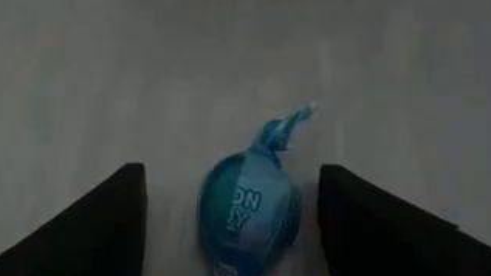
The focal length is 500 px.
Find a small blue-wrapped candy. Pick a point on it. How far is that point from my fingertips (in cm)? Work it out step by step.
Where the fingertips would meet: pixel (239, 195), depth: about 11.0 cm
Small blue-wrapped candy: pixel (245, 210), depth: about 10.0 cm
Ahead = object depth - fingertip depth = 10.0 - 11.0 = -1.0 cm
Right of the fingertips: about 0.0 cm
Down from the fingertips: about 0.1 cm
Distance = sqrt(ahead^2 + right^2 + down^2) = sqrt((-1.0)^2 + 0.0^2 + 0.1^2) = 1.0 cm
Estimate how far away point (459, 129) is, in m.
0.12
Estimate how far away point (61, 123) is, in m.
0.12
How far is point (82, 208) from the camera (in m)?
0.08
